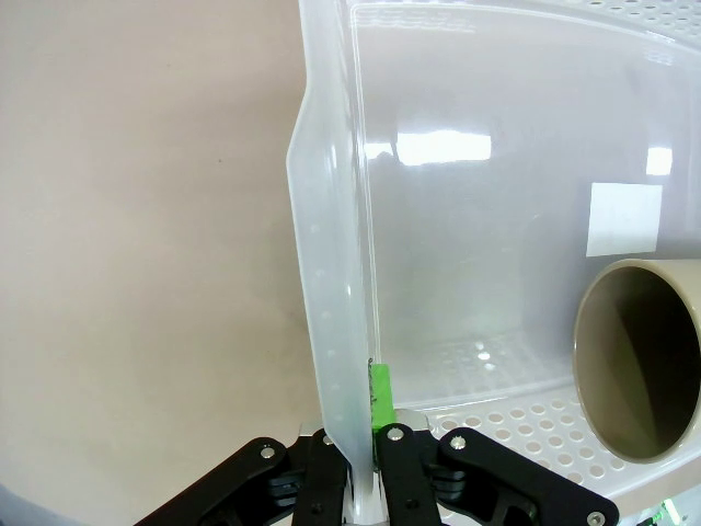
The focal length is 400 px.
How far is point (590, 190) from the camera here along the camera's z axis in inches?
6.19

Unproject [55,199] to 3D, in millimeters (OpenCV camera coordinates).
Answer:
(-160, -37, 172)

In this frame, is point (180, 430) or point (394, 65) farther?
point (180, 430)

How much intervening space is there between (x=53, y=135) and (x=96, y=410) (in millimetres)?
176

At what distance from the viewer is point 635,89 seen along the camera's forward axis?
0.476ft

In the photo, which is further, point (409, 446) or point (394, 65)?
point (394, 65)

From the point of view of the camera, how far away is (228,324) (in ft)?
0.626

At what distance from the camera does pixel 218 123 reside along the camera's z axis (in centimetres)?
16.0

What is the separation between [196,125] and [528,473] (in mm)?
177

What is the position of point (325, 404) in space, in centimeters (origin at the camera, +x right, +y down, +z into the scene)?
(-0.6, 3.2, 8.9)

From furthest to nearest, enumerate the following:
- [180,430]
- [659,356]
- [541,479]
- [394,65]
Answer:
[180,430]
[659,356]
[394,65]
[541,479]

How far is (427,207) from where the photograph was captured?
6.10 inches

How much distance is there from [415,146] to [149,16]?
13.8 cm

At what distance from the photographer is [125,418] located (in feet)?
0.712

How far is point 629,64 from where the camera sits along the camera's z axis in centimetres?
14.1

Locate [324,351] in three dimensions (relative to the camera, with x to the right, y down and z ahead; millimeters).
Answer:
(-5, 18, 85)

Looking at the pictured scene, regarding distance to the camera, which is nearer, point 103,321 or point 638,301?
point 638,301

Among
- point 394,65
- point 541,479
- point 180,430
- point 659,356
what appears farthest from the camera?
point 180,430

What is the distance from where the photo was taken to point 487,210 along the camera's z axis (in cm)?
15.6

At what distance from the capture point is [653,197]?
0.159 m

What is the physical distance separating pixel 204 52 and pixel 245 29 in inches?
0.83

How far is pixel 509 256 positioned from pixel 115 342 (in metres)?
0.212

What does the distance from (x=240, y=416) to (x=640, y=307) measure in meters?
0.220
